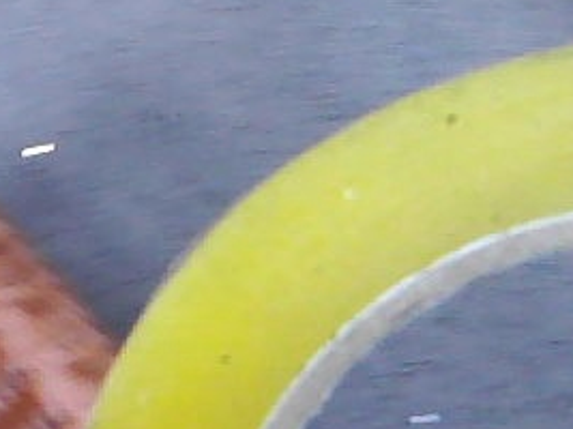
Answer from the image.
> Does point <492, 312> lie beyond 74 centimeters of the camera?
no
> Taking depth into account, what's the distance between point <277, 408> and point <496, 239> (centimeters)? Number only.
2.4
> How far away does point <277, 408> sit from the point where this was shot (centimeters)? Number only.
9.1
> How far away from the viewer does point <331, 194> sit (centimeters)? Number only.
9.2
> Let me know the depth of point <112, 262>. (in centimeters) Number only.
38.8
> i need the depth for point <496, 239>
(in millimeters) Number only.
91
